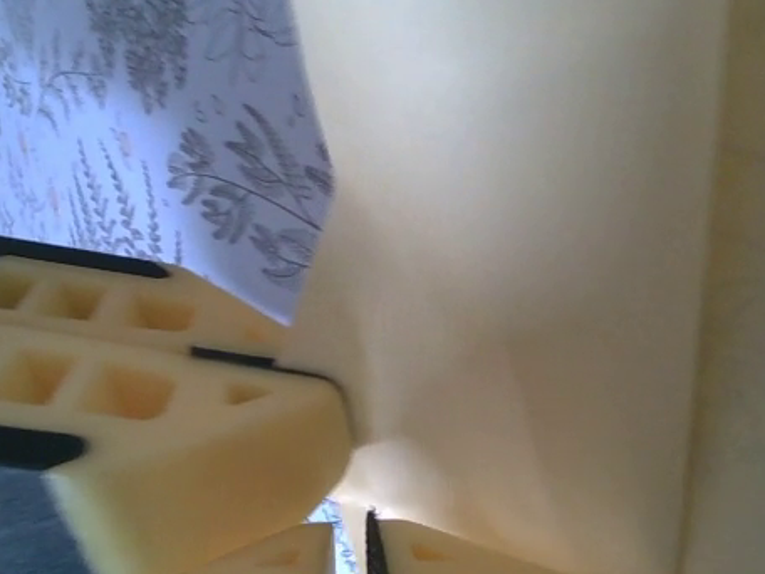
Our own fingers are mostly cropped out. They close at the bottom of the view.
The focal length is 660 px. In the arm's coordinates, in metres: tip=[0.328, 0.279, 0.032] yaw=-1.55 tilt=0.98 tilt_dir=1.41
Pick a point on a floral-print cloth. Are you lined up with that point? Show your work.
Floral-print cloth: at (138, 121)
Going straight down, the gripper lands at: (414, 523)
Offset right in the picture ≈ -0.135 m
Offset up in the picture ≈ 0.058 m
Picture right, in the arm's axes = (cos(yaw), sin(yaw)) = (cos(-1.55), sin(-1.55)) = (0.021, -1.000)
Picture up, in the arm's axes = (-sin(yaw), cos(yaw)) = (1.000, 0.021)
Move = offset right × picture right + offset up × picture up = -0.135 × (0.021, -1.000) + 0.058 × (1.000, 0.021) = (0.055, 0.136) m
Target = tip + move = (0.328, 0.279) + (0.055, 0.136) = (0.383, 0.415) m
Distance to move = √(0.055² + 0.136²) = 0.147 m
Lined up (within 0.02 m)? 0.147 ≥ 0.02, so no
